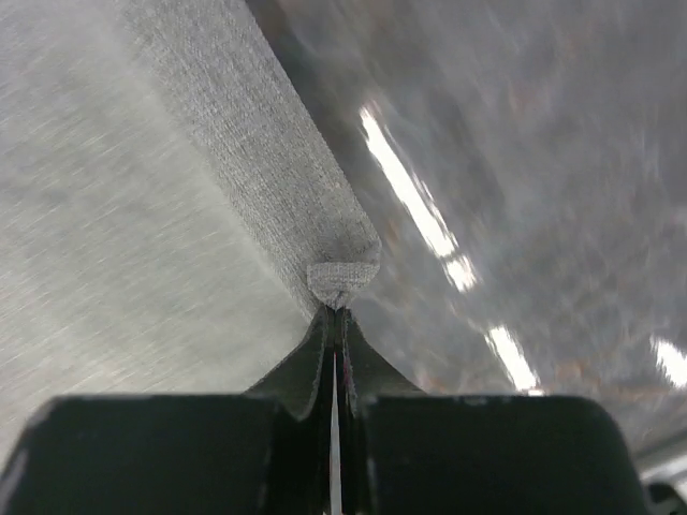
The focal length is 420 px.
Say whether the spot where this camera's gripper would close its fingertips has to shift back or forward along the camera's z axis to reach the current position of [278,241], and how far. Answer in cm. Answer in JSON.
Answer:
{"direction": "forward", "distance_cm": 2.4}

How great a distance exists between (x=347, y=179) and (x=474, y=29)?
71 mm

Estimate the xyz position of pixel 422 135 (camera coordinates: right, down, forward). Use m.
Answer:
(0.031, -0.048, 0.163)

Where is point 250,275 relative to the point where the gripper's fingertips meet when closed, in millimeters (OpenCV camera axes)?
(-37, -14, 31)

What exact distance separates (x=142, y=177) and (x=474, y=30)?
136 millimetres

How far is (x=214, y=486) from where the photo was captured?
0.101 ft

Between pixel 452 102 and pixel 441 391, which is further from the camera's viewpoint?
pixel 441 391

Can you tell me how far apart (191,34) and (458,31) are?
0.309 ft

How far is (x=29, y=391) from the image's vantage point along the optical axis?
20.0 centimetres

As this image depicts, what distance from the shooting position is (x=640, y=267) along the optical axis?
0.190 meters

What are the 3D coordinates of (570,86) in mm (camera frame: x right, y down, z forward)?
(87, -66, 158)

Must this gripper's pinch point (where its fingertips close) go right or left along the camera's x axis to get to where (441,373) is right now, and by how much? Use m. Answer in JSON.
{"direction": "right", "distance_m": 0.052}

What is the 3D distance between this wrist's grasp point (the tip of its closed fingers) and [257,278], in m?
0.048

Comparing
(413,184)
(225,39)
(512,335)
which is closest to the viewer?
(225,39)

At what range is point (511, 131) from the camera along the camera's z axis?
0.537ft

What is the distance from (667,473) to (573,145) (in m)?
0.207

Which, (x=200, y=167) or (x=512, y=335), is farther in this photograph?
(x=512, y=335)

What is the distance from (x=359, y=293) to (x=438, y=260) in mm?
38

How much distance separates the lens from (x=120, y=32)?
14.3 cm

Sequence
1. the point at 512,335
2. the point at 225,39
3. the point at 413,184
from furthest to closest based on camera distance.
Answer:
the point at 512,335
the point at 413,184
the point at 225,39

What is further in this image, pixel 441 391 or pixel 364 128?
pixel 441 391

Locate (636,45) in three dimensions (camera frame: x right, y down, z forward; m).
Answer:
(0.109, -0.079, 0.154)

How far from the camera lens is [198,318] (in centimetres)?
18.8

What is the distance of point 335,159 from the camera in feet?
0.541

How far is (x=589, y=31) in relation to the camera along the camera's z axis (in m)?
0.151

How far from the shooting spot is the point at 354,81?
0.154m

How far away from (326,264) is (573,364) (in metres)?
0.136
